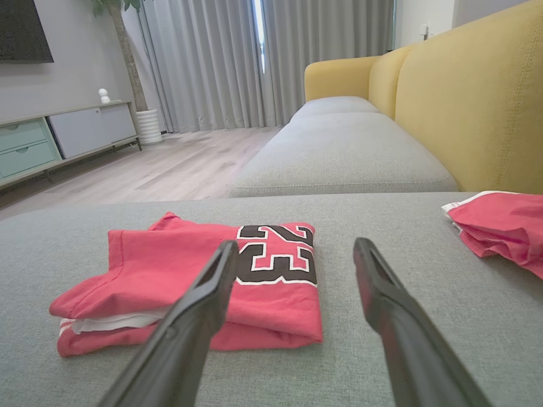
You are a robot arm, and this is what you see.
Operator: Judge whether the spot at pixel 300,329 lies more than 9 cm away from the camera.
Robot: yes
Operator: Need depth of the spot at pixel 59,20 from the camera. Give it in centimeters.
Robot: About 259.4 cm from the camera.
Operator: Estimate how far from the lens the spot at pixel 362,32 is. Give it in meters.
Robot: I'd estimate 3.193 m.
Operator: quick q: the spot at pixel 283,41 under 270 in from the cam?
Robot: yes
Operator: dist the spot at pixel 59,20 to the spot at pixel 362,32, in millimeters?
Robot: Roughly 2912 mm in a straight line.
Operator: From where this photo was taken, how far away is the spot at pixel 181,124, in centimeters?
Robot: About 406.0 cm.
